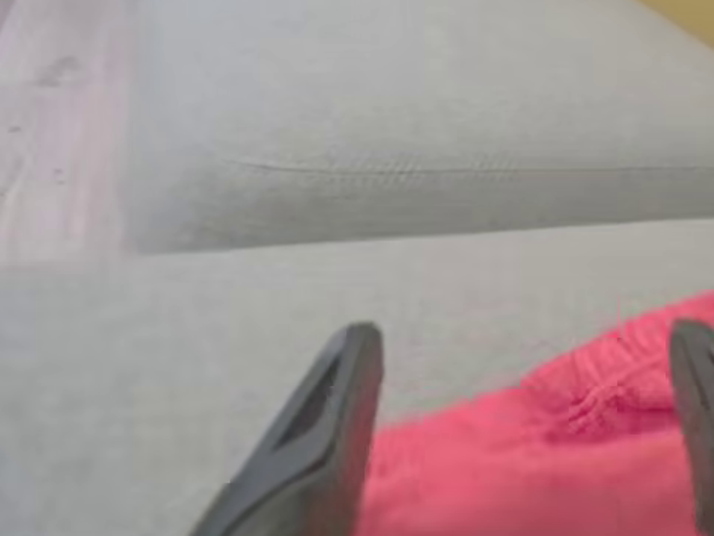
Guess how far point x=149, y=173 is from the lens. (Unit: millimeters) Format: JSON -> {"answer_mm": 521}
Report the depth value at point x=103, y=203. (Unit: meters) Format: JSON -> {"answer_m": 1.011}
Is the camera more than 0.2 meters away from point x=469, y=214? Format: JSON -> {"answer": true}
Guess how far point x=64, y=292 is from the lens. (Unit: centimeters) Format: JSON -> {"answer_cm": 25.6}
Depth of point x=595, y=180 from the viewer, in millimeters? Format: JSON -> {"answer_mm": 488}
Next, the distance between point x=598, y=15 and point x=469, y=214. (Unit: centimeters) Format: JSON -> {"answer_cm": 35.4}
